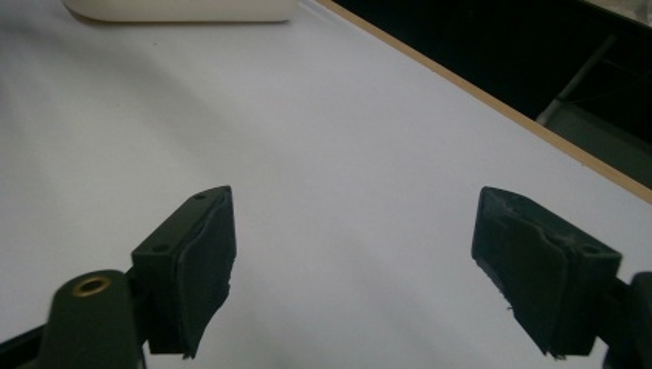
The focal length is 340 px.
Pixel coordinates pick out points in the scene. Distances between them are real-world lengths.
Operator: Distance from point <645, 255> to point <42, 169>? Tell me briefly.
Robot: Close to 41.0cm.
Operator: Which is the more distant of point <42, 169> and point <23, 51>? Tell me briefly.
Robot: Point <23, 51>, I'd say.
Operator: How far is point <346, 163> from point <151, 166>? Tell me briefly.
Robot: Roughly 12.7cm.
